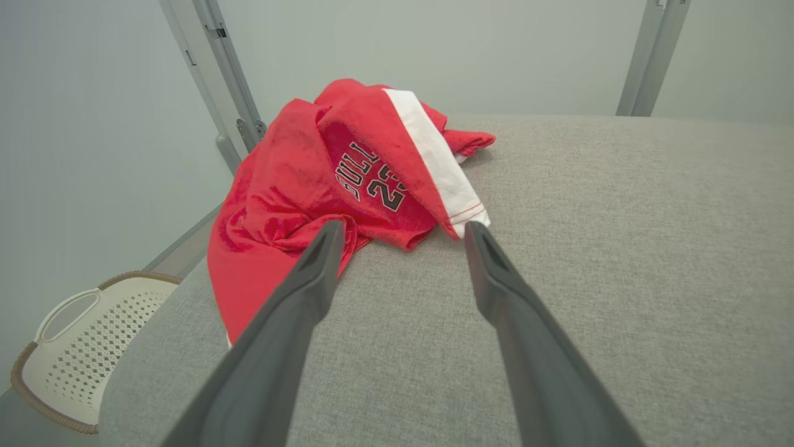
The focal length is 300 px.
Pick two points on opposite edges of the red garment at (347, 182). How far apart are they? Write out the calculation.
Real size ≈ 25.3 cm
Endpoints: (209, 246), (459, 131)
Size in pixels = √((459 - 209)² + (246 - 131)²) = 275 px
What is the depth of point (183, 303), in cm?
24.8
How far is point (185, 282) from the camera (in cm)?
27.4
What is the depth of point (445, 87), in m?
0.72
